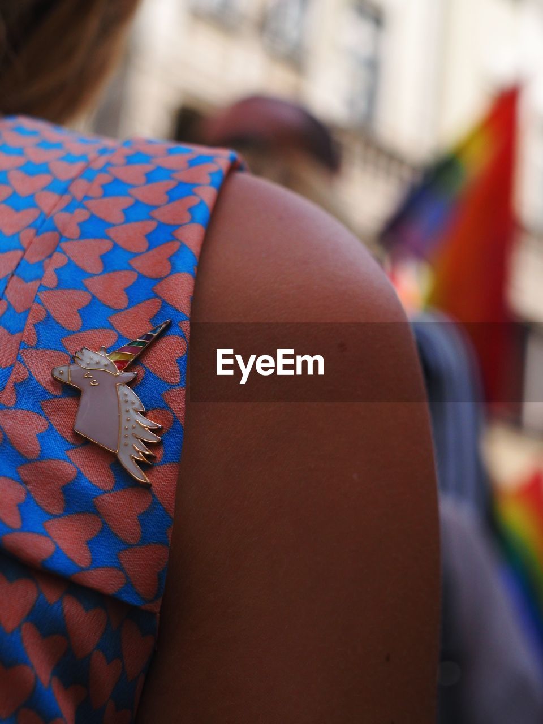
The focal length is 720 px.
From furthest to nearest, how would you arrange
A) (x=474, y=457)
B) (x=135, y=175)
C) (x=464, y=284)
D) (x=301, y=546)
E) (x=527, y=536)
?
1. (x=464, y=284)
2. (x=527, y=536)
3. (x=474, y=457)
4. (x=135, y=175)
5. (x=301, y=546)

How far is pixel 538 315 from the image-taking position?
9.17 meters

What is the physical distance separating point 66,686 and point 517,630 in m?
1.49

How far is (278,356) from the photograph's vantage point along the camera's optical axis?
568mm

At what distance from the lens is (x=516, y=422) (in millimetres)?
8461

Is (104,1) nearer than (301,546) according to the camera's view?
No

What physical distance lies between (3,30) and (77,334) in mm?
553

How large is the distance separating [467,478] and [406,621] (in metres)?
1.29

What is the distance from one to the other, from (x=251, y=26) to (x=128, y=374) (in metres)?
8.04

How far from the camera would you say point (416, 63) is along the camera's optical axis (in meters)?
9.28

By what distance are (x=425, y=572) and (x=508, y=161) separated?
2984 mm

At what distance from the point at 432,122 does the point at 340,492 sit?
9483mm

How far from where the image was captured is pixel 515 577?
7.31ft

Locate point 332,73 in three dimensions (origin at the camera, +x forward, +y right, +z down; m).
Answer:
(8.40, 0.72, -3.38)

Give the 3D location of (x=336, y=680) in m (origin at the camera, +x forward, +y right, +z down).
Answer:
(0.54, 0.05, 0.24)

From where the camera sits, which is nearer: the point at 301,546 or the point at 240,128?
the point at 301,546

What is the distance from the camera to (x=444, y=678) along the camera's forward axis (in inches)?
61.1

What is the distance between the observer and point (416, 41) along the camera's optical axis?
9.28 metres

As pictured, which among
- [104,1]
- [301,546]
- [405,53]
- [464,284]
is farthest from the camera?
[405,53]

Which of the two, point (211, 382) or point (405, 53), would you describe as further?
point (405, 53)

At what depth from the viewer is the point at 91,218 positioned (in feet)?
1.97

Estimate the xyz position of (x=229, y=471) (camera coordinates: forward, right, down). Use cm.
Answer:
(53, -3, 8)

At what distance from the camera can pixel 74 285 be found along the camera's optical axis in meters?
0.55
